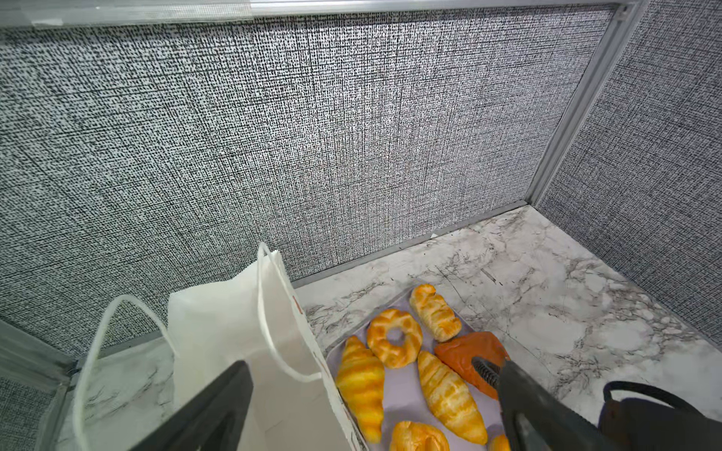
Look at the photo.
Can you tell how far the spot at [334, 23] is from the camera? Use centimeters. 34.5 centimeters.
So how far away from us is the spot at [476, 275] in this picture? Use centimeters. 59.5 centimeters.
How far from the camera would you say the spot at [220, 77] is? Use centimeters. 32.9 centimeters.
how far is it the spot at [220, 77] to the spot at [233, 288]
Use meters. 0.260 meters.
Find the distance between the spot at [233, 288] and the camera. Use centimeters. 25.7 centimeters.
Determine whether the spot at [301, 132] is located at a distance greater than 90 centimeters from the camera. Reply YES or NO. NO.
